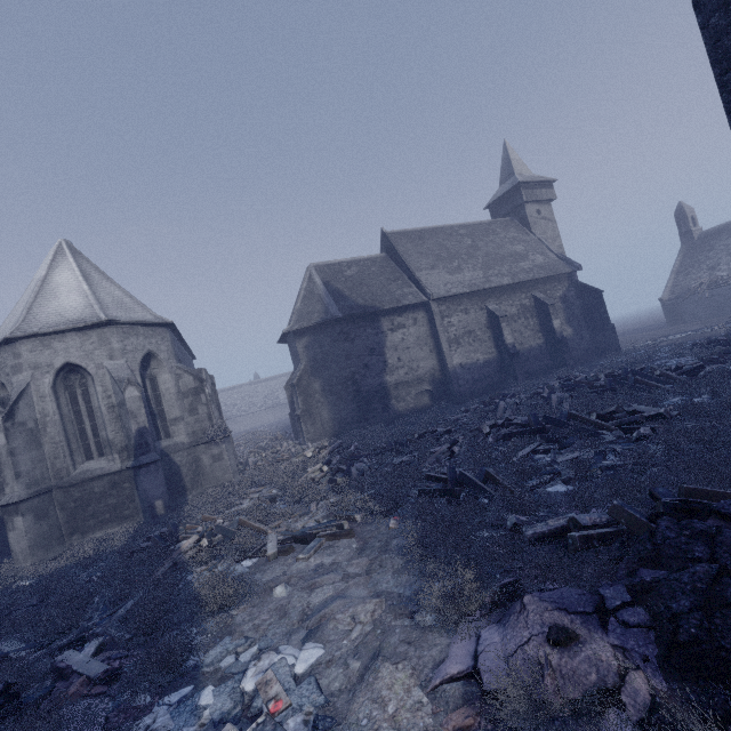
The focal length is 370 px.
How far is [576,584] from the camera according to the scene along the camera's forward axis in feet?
13.0

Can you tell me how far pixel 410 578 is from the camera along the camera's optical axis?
541 centimetres

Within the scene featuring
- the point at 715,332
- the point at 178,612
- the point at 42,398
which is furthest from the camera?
the point at 715,332

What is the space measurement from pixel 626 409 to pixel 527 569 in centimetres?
672

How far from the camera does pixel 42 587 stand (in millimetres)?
8836

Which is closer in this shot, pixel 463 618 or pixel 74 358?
pixel 463 618

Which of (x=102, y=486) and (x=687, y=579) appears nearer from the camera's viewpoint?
(x=687, y=579)

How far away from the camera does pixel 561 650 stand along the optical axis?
3.15m

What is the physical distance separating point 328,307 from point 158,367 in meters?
10.2

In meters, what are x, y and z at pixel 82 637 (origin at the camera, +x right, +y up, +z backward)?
(-4.74, -4.57, -6.12)

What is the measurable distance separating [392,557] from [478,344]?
1996 centimetres

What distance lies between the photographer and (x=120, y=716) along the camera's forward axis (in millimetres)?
4203

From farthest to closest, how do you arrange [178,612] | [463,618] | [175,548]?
[175,548]
[178,612]
[463,618]

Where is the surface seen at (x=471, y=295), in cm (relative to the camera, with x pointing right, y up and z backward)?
(710, 472, -2458)

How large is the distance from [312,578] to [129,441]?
392 inches

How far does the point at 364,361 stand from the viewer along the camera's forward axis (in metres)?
22.1

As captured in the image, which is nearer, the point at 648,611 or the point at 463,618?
the point at 648,611

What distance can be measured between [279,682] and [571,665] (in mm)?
2981

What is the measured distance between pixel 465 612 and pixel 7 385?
1594cm

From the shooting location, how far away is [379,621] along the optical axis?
4.64 metres

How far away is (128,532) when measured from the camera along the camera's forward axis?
1116cm

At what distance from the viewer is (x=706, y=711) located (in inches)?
95.8

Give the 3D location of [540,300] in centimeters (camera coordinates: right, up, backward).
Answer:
(1237, 455, -2580)
